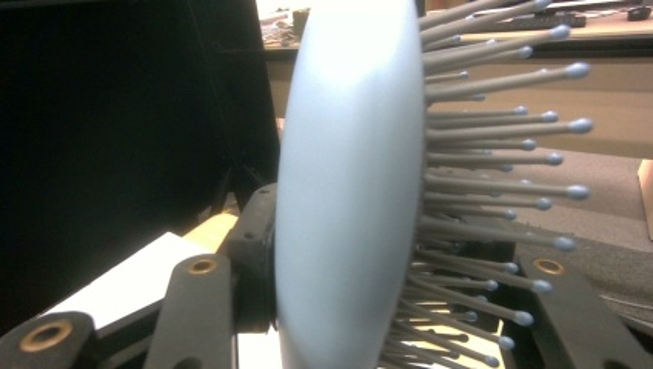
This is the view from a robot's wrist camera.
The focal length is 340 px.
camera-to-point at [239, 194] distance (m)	1.58
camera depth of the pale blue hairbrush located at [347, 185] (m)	0.05
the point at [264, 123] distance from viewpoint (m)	1.38
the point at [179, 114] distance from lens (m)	1.31
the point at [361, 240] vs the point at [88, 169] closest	point at [361, 240]
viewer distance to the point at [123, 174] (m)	1.19
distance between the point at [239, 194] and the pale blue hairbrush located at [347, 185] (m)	1.59
